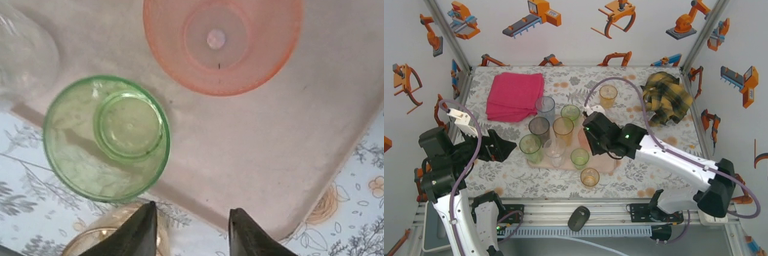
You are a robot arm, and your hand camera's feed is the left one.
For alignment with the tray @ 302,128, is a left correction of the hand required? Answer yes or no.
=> no
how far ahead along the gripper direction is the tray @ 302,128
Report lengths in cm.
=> 12.9 cm
